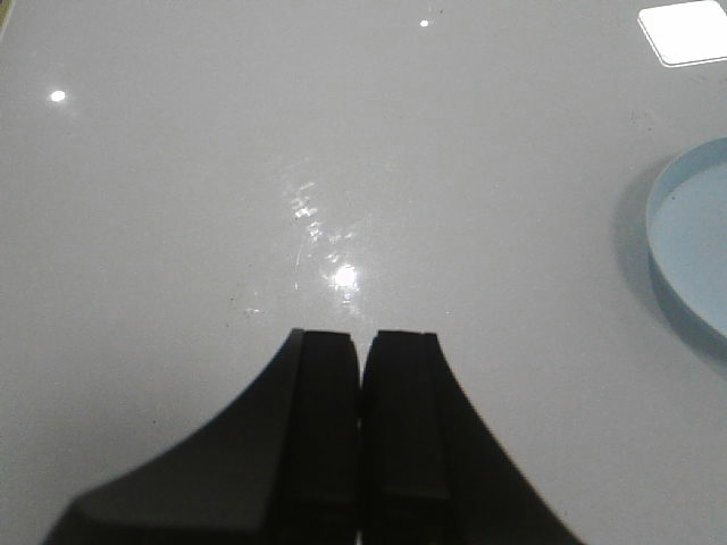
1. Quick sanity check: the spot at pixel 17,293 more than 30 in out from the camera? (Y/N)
N
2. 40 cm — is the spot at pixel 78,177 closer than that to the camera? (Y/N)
N
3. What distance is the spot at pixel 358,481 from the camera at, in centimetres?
about 8.0 cm
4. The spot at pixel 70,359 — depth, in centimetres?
about 39.3 cm
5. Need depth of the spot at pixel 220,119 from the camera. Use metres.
about 0.506 m
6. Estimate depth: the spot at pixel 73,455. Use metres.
about 0.356 m
